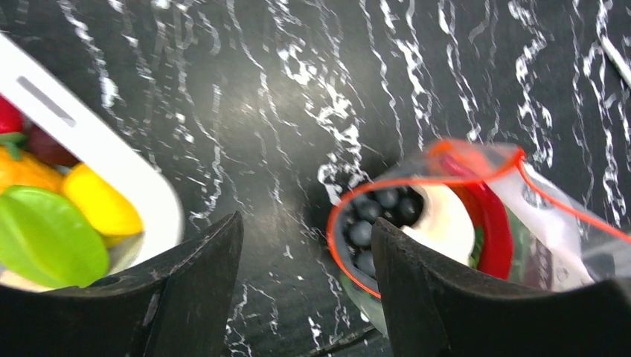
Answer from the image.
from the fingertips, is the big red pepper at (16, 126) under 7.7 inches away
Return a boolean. False
